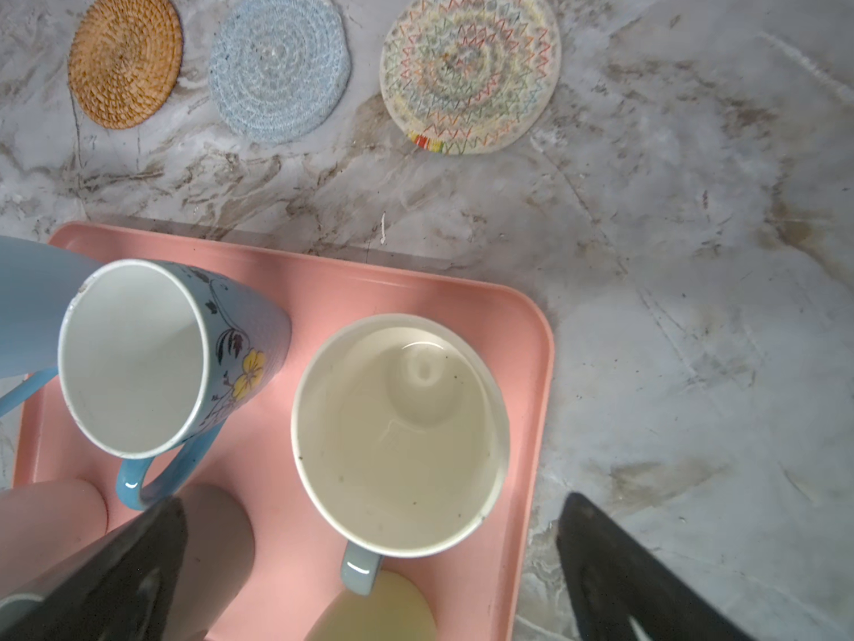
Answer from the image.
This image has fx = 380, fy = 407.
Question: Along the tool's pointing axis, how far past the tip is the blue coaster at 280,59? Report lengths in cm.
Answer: Around 24.4 centimetres to go.

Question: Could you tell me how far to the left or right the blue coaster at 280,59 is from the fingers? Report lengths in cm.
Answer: Maybe 6.0 centimetres to the left.

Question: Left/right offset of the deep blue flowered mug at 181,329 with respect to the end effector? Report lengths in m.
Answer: 0.114 metres to the left, approximately.

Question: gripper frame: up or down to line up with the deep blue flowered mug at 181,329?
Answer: It's down.

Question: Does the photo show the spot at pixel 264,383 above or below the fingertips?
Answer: The spot at pixel 264,383 appears above the fingertips in the photo.

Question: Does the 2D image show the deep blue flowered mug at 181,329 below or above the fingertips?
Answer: The deep blue flowered mug at 181,329 appears above the fingertips in the 2D image.

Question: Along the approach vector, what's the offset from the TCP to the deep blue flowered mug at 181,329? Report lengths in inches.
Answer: It's 5.5 inches.

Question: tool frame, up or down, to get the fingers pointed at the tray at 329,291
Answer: Move the gripper down.

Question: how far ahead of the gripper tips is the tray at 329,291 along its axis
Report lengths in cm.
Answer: Roughly 16.7 centimetres ahead of the tips.

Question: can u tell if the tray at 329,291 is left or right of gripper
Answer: Going by the photo, left.

